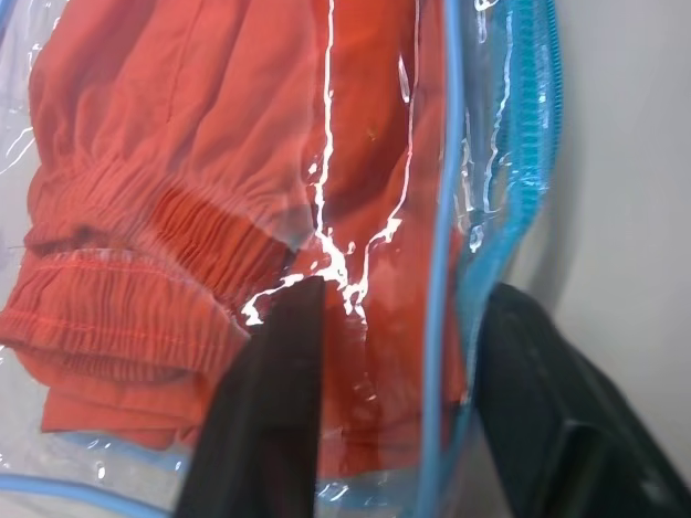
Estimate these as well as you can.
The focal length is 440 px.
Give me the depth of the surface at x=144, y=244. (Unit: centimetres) 12.2 cm
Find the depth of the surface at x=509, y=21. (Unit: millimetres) 100 mm
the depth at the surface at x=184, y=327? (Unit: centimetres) 11.4 cm
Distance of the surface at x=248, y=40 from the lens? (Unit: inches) 5.1 in
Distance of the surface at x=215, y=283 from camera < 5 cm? no
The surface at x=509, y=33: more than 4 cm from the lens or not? yes
